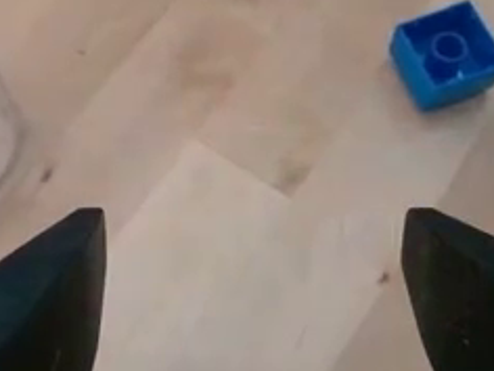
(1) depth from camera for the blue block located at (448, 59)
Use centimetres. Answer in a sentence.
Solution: In this image, the depth of the blue block located at (448, 59) is roughly 26.0 centimetres.
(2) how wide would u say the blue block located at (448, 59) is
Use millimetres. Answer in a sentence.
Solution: Side to side, the width of the blue block located at (448, 59) is about 36 millimetres.
